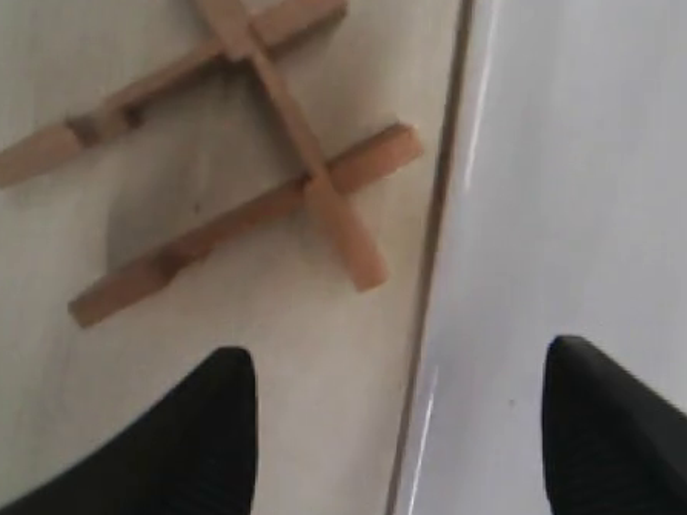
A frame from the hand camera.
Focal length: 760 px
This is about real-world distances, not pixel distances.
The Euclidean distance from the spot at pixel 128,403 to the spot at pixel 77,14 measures 3.3 inches.
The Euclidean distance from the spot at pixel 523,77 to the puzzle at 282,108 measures 2.1 inches.
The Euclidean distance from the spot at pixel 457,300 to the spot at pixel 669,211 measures 2.0 inches.
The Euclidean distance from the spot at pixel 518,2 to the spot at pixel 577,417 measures 3.7 inches.
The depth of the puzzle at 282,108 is 6.1 inches.
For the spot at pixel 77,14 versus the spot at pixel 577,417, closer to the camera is the spot at pixel 577,417.
